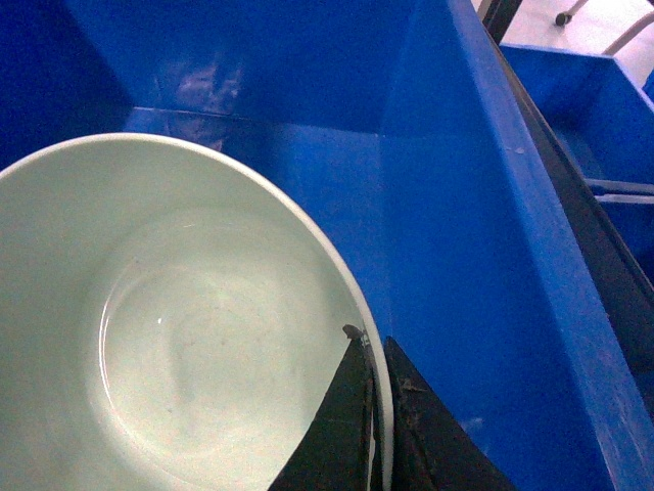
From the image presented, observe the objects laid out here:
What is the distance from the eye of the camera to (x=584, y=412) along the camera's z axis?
0.104m

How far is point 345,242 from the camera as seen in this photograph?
352mm

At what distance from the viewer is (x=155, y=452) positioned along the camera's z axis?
125mm

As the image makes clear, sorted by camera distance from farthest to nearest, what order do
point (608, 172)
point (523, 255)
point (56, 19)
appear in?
point (608, 172) → point (56, 19) → point (523, 255)

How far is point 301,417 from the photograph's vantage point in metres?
0.118

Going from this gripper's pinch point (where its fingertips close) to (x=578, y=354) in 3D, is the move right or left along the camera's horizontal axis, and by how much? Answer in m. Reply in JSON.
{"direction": "right", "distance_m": 0.058}

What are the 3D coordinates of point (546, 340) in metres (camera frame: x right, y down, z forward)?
(0.062, 0.026, 0.122)

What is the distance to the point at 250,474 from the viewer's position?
118 mm

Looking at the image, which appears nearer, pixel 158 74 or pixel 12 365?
pixel 12 365

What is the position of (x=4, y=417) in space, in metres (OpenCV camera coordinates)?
(-0.093, 0.046, 0.114)

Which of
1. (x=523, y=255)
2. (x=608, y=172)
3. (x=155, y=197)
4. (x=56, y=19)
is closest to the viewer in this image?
(x=155, y=197)

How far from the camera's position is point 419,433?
0.223 ft

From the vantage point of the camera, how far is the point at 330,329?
103 millimetres

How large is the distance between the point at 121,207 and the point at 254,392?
6.6cm

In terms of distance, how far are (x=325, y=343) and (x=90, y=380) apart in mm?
78

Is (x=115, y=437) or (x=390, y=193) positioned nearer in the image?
(x=115, y=437)

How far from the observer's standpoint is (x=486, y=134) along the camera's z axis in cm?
17.6

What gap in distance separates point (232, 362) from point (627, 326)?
0.282 m

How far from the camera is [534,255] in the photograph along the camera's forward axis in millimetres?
133

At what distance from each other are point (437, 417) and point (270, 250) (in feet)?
0.211

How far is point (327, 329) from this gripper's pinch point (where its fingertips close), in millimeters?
13

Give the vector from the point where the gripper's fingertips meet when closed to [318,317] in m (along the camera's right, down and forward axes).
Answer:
(-0.014, -0.006, 0.008)

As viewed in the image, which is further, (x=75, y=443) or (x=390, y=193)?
(x=390, y=193)

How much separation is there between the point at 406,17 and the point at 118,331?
1.119 feet

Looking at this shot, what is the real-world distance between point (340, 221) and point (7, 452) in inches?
11.17

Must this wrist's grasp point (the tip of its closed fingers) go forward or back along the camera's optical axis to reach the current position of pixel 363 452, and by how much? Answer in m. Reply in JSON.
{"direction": "back", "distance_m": 0.035}

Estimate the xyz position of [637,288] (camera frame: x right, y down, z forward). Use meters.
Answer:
(0.219, 0.025, 0.299)
